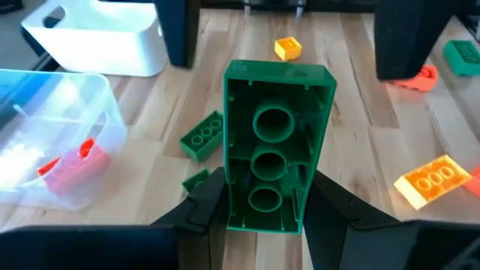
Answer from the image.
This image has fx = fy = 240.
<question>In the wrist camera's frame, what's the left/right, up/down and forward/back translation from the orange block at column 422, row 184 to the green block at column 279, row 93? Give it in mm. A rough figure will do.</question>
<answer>left by 172 millimetres; up by 63 millimetres; back by 165 millimetres</answer>
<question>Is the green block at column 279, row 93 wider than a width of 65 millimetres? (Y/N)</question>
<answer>N</answer>
